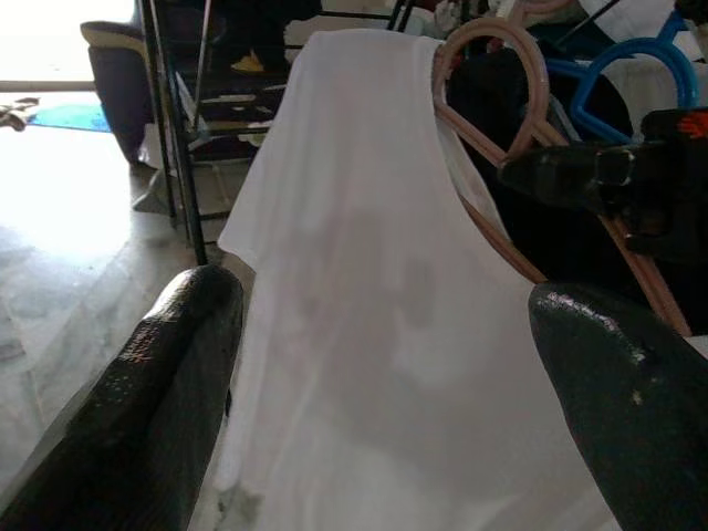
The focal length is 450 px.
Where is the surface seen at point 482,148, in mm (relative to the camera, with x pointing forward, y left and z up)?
(272, -78, 71)

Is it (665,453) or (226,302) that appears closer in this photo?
(665,453)

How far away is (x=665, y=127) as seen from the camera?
17.5 centimetres

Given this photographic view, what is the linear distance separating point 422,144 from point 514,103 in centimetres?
6.4

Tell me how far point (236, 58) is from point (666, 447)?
108.6 cm

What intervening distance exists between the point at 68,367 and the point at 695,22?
1080mm

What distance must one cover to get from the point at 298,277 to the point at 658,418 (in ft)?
1.231

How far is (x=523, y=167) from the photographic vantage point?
237mm

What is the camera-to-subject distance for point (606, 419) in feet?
0.240

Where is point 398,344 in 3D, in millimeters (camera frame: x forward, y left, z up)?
(338, -33, -61)

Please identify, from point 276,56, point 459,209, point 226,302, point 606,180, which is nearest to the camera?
point 226,302

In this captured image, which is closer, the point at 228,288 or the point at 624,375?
the point at 624,375

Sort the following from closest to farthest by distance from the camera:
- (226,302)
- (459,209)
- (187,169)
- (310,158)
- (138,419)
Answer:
(138,419) → (226,302) → (459,209) → (310,158) → (187,169)

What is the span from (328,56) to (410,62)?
0.238 ft

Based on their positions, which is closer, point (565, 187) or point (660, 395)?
point (660, 395)

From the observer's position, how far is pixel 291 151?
0.370 metres

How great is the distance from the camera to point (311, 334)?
17.22 inches

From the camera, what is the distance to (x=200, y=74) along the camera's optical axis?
597 millimetres

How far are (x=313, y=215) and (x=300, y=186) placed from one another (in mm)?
27

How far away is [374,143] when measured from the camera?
315mm

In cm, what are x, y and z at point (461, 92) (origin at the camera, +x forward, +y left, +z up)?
(28.6, -6.9, 11.1)

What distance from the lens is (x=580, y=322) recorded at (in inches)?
3.34

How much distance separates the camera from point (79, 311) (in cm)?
102.3
